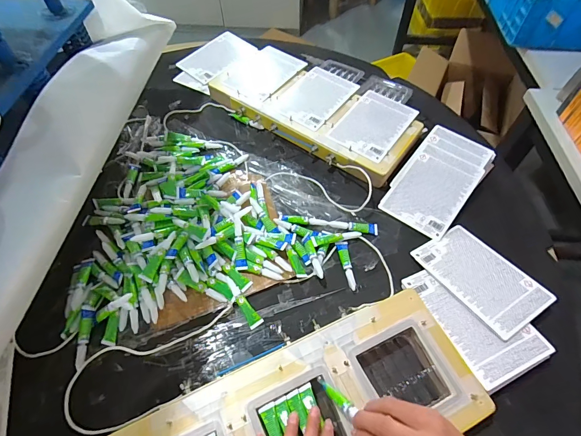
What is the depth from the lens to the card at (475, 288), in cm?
50.6
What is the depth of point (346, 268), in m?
0.52
